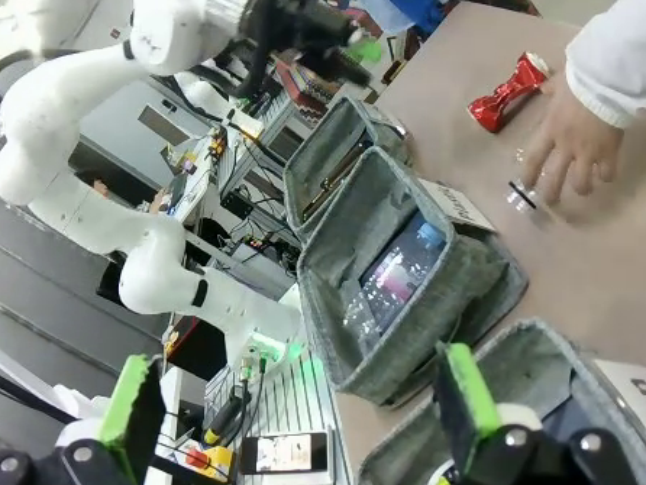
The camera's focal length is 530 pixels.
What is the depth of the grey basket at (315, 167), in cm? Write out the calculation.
Actual size ≈ 24.9 cm
Edges: (285, 199), (385, 118)
Size in the image = √((385 - 285)² + (199 - 118)²) = 129 px
Depth = focal length · actual size / size in the image = 530 · 24.9 / 129 = 102.3 cm
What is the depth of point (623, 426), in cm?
25.4
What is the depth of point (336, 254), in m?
0.786
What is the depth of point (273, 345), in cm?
108.9
